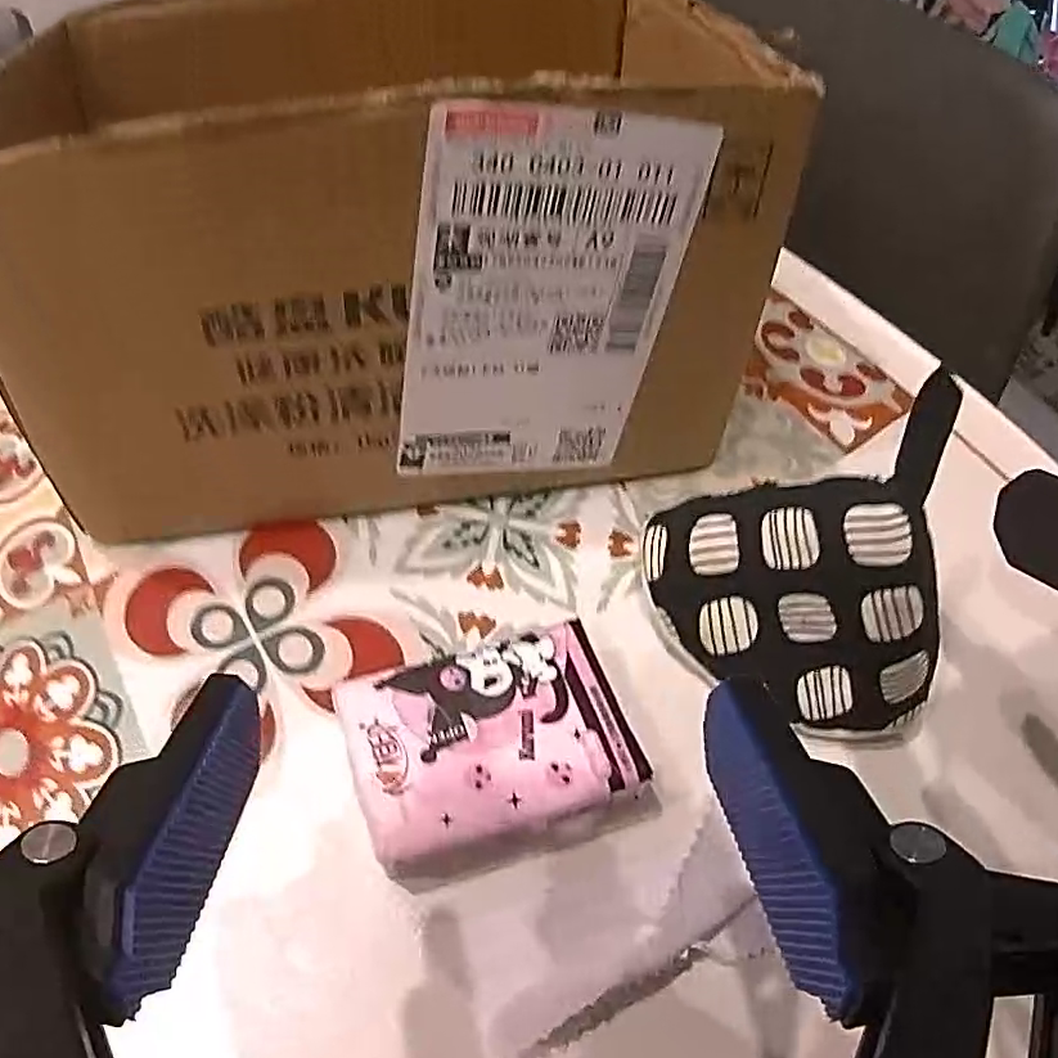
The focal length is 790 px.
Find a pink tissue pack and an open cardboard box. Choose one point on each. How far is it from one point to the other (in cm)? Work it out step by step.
Pink tissue pack: pixel (491, 753), depth ≈ 18.6 cm
Open cardboard box: pixel (361, 291), depth ≈ 19.5 cm
Difference across the image ≈ 11.9 cm
Depth difference = 19.5 - 18.6 = 0.9 cm
Total distance = √(difference across the image² + depth difference²) = √(11.9² + 0.9²) = 11.9 cm
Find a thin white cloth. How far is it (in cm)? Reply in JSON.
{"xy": [620, 949], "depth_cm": 17.8}
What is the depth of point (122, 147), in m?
0.15
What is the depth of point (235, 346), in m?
0.20
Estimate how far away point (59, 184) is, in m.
0.15
